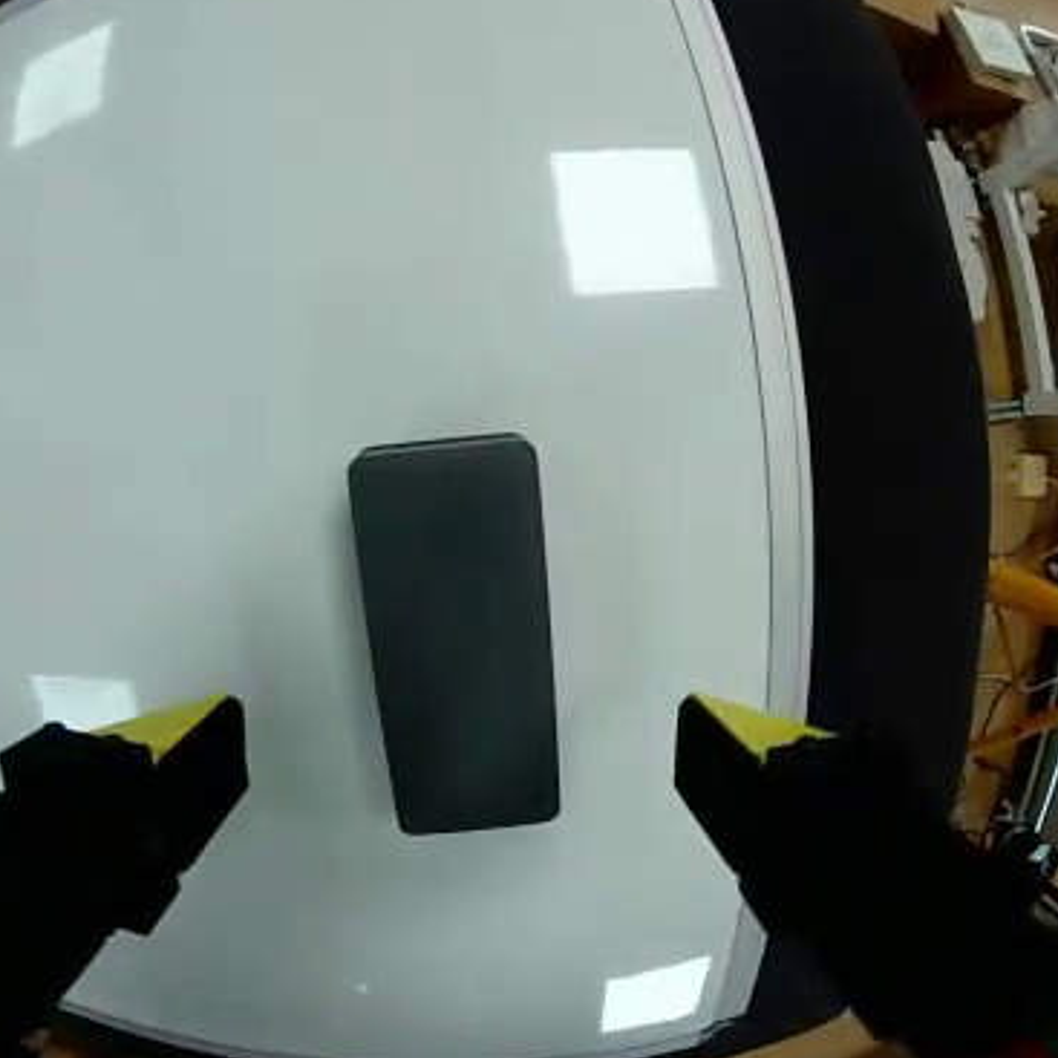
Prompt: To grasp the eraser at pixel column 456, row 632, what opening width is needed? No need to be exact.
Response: Just about 5 centimetres.

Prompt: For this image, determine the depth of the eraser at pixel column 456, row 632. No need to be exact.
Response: The eraser at pixel column 456, row 632 sits about 15 centimetres away.

